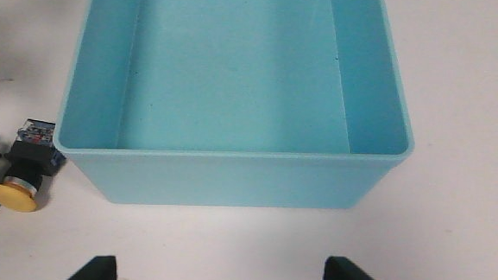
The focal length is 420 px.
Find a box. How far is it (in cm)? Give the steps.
Position in the image: (234, 173)
Edge pixels: (66, 97), (402, 97)
Apparent size = 402 - 66 = 336 px
Real size ~ 23.1 cm
Depth = focal length * real size / apparent size = 420 * 23.1 / 336 = 28.9 cm
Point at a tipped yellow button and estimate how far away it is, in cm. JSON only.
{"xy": [15, 196], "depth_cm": 34.3}
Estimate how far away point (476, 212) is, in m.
0.36
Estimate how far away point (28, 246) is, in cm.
35.1
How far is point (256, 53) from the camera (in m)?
0.44
